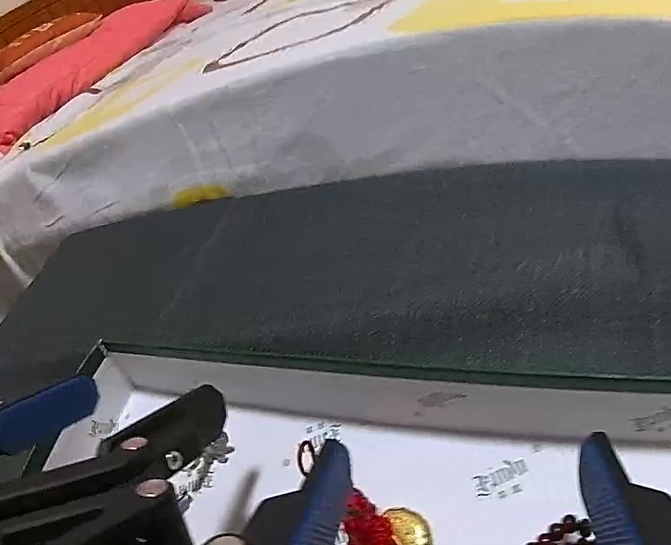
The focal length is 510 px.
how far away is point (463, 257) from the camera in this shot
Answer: Close to 26.5 centimetres.
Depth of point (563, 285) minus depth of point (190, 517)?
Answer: 4.1 centimetres behind.
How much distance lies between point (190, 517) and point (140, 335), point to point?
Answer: It's about 16.1 centimetres.
